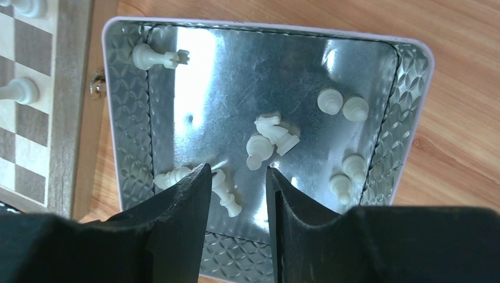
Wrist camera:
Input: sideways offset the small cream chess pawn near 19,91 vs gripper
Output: Left 0.163m.
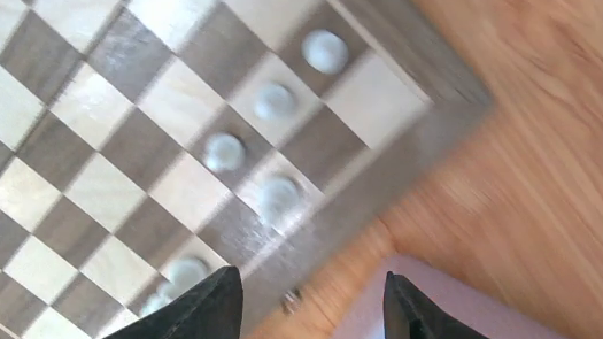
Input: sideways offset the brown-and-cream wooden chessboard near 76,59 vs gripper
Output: Left 0.107m.
